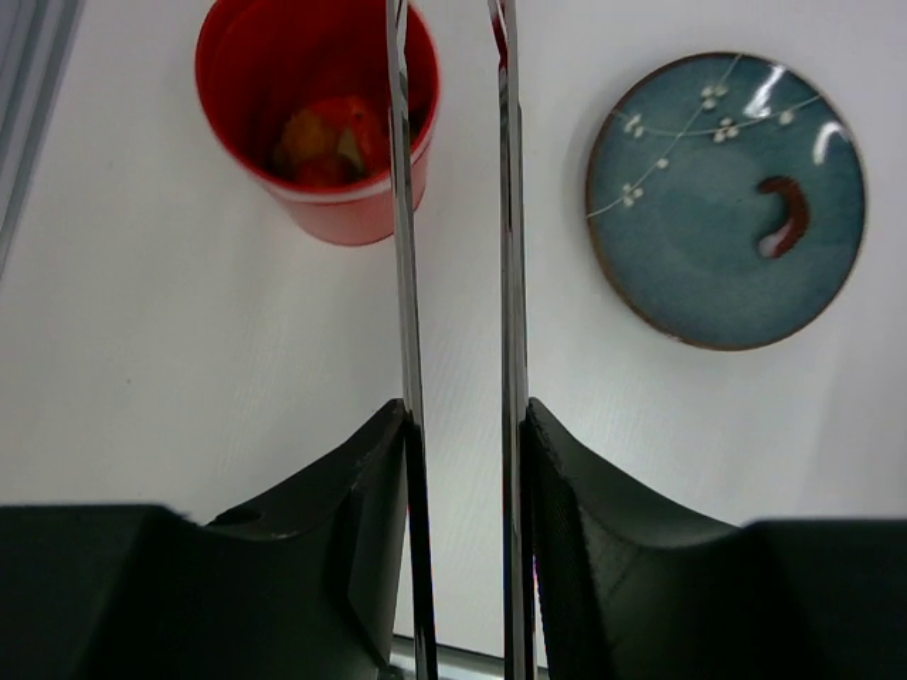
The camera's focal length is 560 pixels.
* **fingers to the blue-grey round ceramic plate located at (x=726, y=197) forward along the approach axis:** 26.4 centimetres
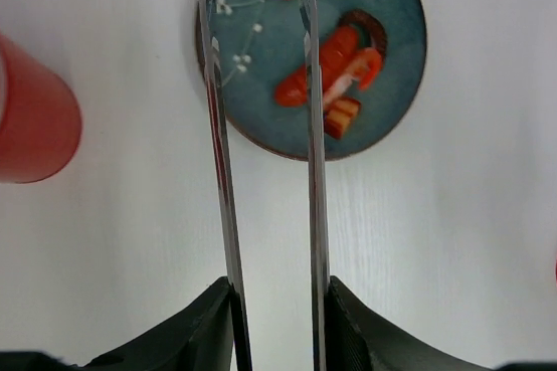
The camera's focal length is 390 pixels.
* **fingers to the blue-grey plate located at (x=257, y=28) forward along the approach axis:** 28.6 centimetres
